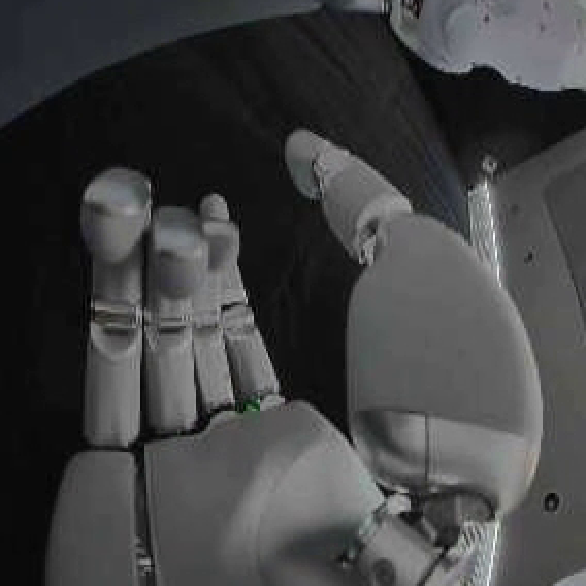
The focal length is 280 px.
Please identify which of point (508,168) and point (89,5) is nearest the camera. point (89,5)
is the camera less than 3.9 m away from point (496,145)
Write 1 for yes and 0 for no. 1
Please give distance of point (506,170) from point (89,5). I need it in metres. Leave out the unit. 3.88
